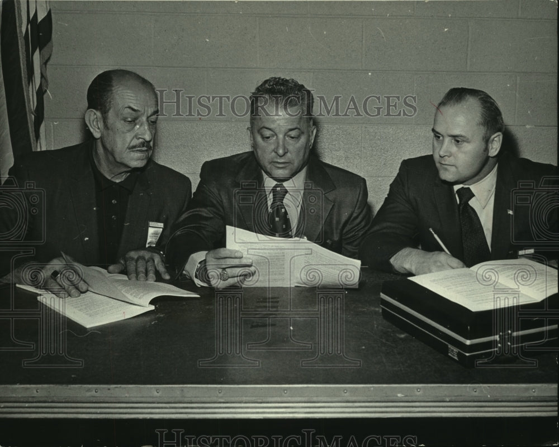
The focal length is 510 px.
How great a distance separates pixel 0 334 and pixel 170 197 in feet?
4.30

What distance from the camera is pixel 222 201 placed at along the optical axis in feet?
8.79

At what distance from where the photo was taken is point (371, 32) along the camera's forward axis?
2.99m

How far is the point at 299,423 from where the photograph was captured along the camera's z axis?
2.08 meters

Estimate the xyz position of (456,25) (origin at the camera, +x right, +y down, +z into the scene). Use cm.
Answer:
(105, -118, 302)

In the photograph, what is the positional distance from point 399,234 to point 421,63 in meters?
1.16

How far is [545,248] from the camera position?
2.62m

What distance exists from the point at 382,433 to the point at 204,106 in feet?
6.74

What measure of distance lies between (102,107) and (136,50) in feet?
1.68

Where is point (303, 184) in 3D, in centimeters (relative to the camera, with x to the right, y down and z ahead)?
(13, -21, 272)

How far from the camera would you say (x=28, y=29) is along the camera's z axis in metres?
2.69

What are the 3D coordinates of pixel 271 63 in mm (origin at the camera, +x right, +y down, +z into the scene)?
(-45, -949, 3000)

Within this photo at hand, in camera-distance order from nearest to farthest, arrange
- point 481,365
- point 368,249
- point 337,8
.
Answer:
1. point 481,365
2. point 368,249
3. point 337,8

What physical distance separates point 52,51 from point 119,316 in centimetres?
205

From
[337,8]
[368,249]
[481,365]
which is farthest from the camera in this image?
[337,8]

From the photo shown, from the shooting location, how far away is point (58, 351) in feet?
4.55

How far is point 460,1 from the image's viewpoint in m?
3.02

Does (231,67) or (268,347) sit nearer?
(268,347)

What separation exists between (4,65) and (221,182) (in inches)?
48.6

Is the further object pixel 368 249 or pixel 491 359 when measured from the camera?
pixel 368 249

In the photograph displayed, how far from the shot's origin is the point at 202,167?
109 inches

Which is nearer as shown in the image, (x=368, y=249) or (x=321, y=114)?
(x=368, y=249)

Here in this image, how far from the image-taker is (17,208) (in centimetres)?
253
